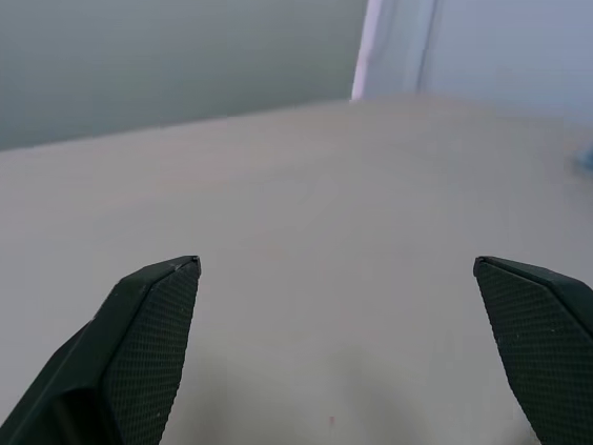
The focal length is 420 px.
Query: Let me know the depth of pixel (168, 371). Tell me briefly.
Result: The depth is 3.1 inches.
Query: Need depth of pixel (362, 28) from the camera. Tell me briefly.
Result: Approximately 37.9 inches.
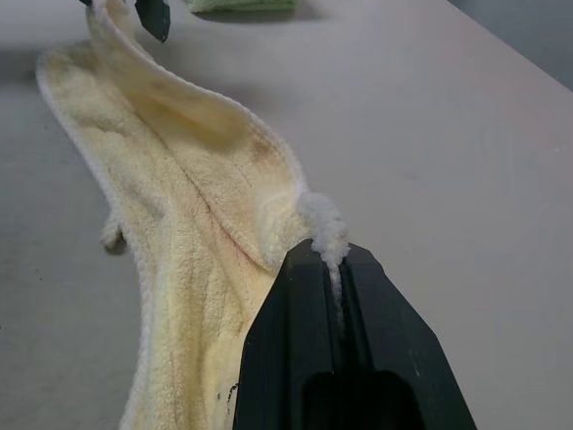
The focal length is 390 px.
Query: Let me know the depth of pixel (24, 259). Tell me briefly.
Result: The depth is 8.7 inches.
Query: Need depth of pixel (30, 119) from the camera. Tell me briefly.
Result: Approximately 11.2 inches.
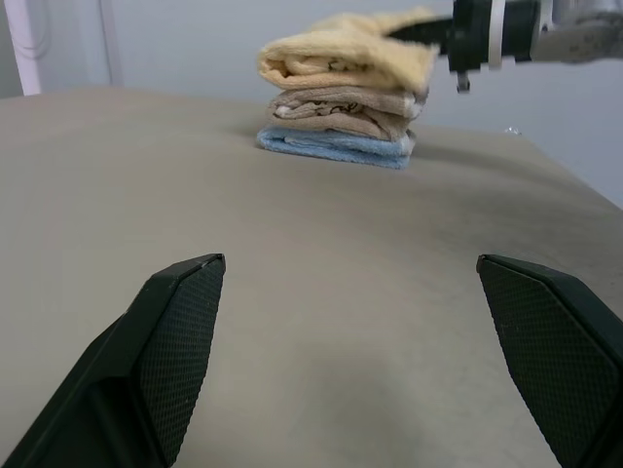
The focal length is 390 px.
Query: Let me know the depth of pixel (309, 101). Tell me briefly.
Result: The depth is 14.9 inches.
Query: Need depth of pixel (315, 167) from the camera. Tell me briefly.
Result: Approximately 14.8 inches.
